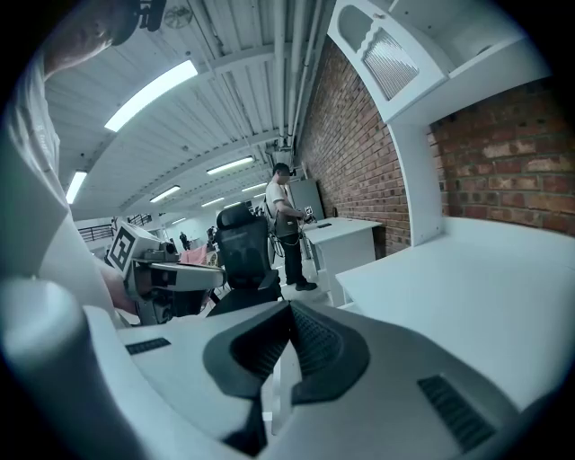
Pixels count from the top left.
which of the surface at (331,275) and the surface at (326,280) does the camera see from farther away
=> surface at (326,280)
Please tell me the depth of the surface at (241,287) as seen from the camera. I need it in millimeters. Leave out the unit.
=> 1137
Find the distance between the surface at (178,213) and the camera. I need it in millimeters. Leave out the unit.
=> 3894
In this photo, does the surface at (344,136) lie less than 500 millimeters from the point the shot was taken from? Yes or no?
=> No.
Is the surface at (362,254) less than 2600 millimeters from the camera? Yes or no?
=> Yes.
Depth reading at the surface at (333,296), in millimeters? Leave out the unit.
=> 1104
